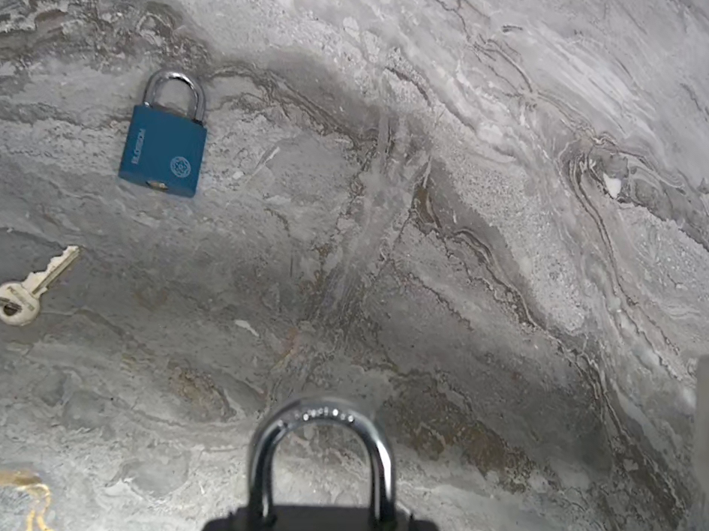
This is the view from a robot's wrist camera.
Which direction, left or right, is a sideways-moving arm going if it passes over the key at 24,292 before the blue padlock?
right
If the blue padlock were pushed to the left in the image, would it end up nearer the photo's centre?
no
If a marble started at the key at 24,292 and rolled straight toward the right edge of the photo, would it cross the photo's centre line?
yes
